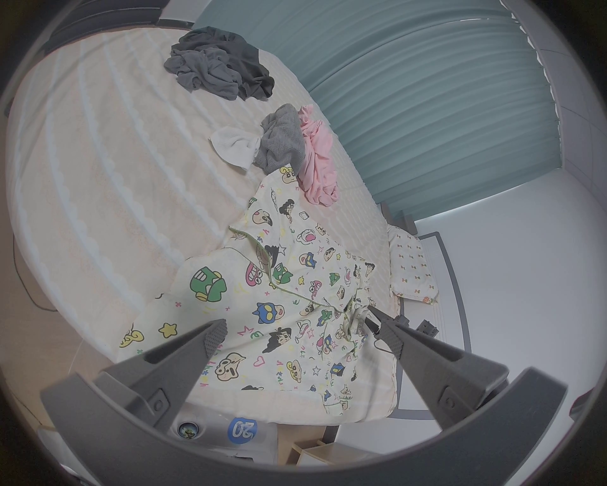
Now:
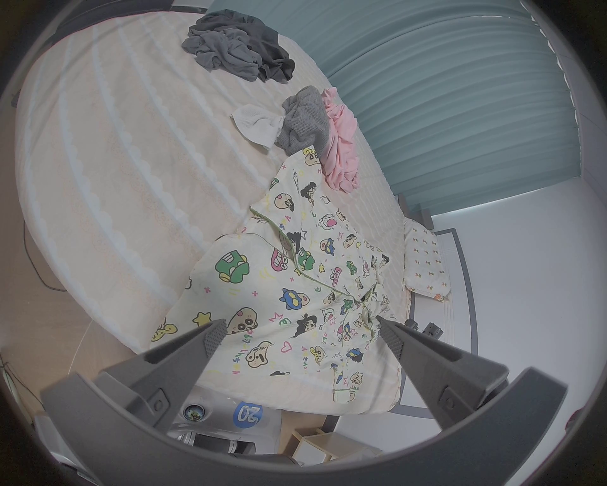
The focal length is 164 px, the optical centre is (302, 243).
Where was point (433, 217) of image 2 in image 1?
[417, 222]
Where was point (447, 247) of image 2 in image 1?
[432, 250]
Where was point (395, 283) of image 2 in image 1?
[381, 290]
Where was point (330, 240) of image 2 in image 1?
[310, 254]
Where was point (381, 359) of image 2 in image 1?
[372, 366]
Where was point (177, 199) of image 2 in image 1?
[159, 224]
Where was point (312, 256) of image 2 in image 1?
[289, 270]
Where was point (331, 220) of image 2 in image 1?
[310, 235]
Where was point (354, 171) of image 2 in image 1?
[333, 185]
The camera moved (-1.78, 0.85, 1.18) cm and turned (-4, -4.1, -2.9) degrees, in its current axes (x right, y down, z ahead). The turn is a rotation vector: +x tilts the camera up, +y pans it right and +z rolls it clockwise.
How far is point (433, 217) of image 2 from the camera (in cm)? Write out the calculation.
Match in image 1: (417, 222)
Lens distortion: too large to triangulate
Depth by eye ≈ 148.8 cm
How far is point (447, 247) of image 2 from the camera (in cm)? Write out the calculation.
Match in image 1: (432, 250)
Lens distortion: too large to triangulate
Depth by eye ≈ 114.3 cm
